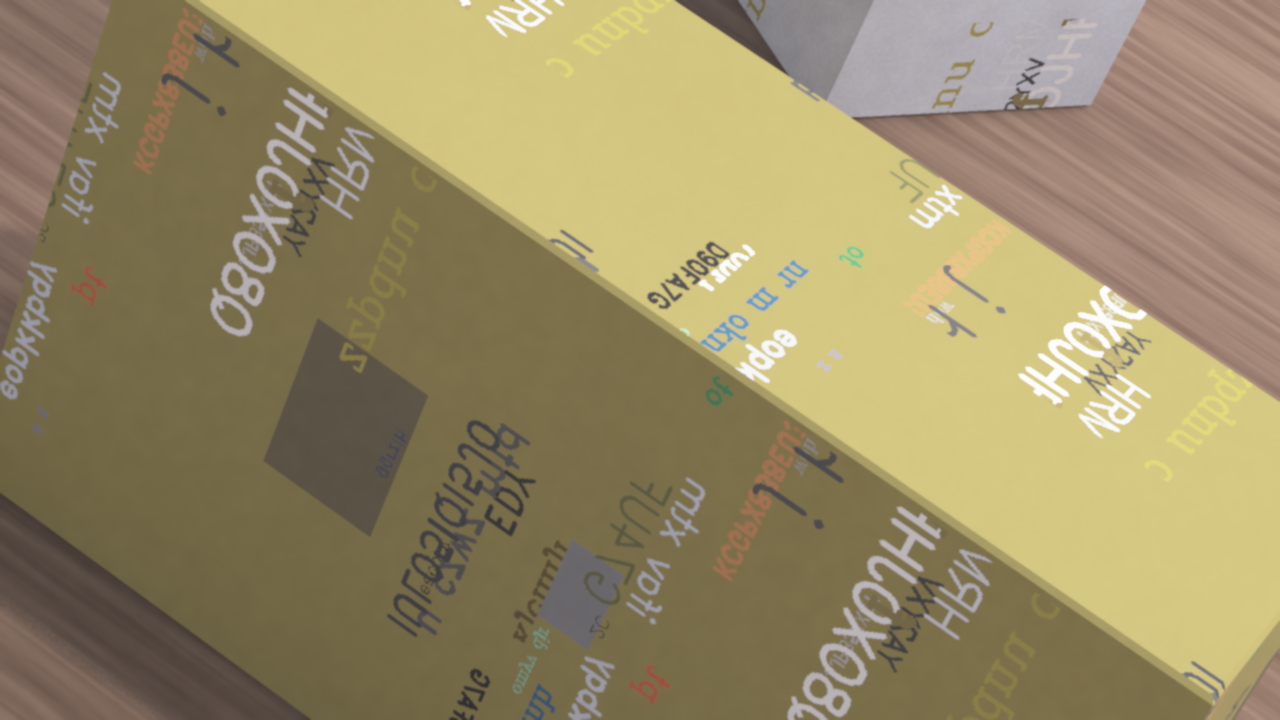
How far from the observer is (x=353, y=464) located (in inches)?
22.25

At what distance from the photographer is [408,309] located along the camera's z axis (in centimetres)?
54.6

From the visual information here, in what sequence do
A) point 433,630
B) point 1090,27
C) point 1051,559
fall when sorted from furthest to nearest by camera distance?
1. point 1090,27
2. point 433,630
3. point 1051,559

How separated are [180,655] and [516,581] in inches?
2.56

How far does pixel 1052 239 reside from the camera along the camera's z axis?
2.462 feet

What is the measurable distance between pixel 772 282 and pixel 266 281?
74 mm

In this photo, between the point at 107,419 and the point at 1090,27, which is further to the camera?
the point at 1090,27

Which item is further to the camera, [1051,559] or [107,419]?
[107,419]

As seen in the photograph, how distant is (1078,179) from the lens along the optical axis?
0.768 metres

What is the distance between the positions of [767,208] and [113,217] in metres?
0.096

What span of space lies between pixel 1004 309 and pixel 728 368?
50 millimetres

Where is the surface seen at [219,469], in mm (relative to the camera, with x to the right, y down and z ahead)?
(-62, 16, 580)

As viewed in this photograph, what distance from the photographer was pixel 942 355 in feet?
1.769

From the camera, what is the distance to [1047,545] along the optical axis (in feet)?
1.696

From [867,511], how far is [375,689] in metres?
0.098

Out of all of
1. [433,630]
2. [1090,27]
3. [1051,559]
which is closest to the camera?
[1051,559]

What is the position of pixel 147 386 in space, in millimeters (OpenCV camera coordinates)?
(-73, 4, 580)

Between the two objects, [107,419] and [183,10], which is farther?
[107,419]

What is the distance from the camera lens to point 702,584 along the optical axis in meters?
0.541

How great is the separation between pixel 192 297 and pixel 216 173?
0.073 feet

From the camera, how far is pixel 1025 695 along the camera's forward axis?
1.709ft

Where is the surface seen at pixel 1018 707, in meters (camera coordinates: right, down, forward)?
(0.051, 0.046, 0.522)

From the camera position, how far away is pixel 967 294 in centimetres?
55.1
